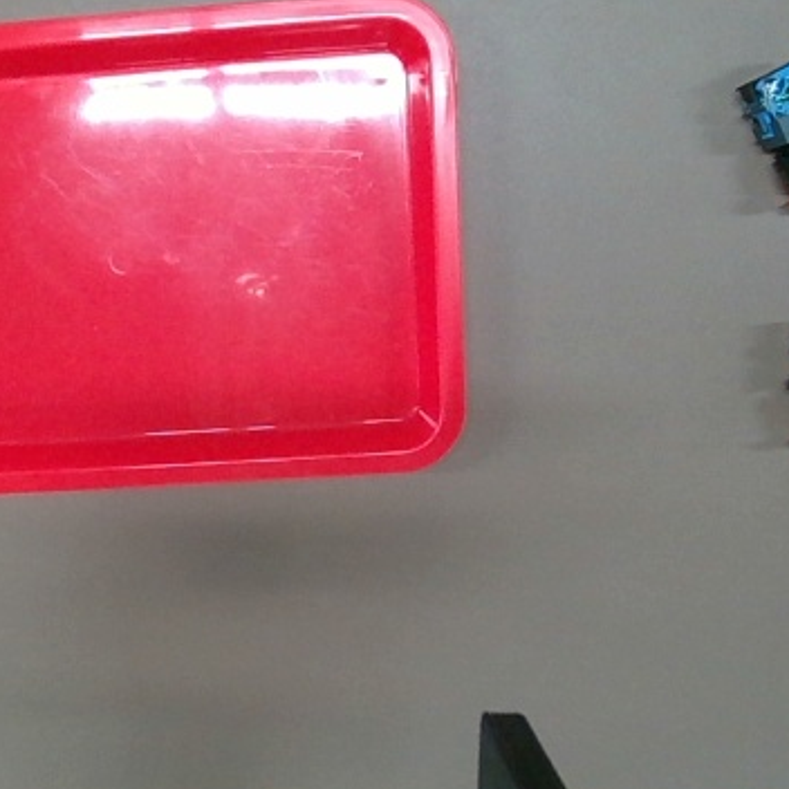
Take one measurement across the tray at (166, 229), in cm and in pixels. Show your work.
Physical span ≈ 26.3 cm
Edge pixels: (148, 11), (179, 481)
Span in pixels = √((179 − 148)² + (481 − 11)²) = 471 px
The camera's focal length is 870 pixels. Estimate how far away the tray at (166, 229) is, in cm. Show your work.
Distance = focal length × physical span / span in pixels = 870 × 26.3 / 471 = 48.6 cm
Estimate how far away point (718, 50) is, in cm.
48.3
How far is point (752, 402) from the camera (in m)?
0.52
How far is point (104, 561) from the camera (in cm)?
56.0
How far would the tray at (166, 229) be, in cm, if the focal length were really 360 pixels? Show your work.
Distance = focal length × physical span / span in pixels = 360 × 26.3 / 471 = 20.1 cm
